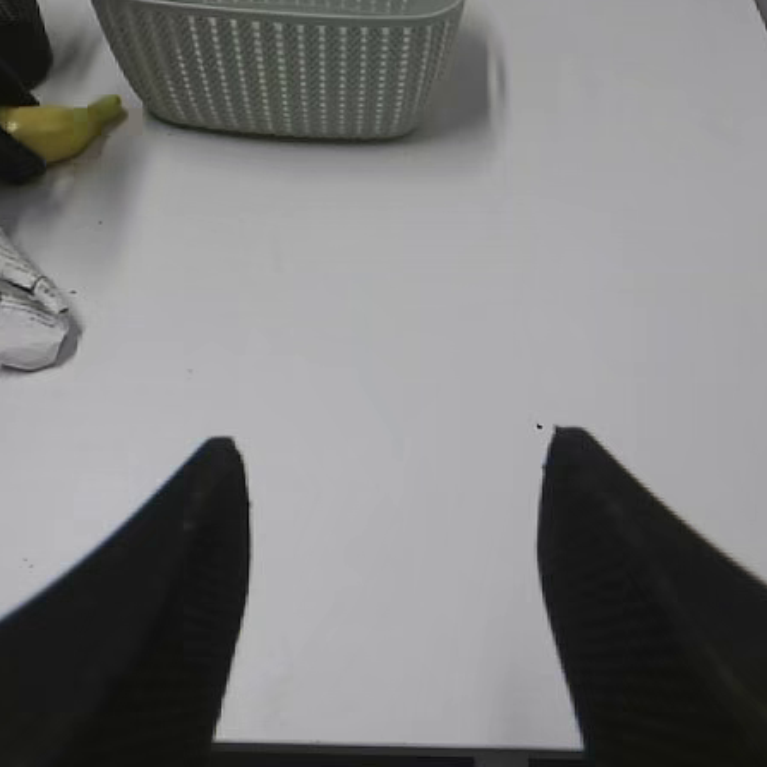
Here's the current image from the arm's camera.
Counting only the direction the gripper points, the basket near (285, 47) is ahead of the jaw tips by 35.3 cm.
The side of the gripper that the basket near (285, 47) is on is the left.
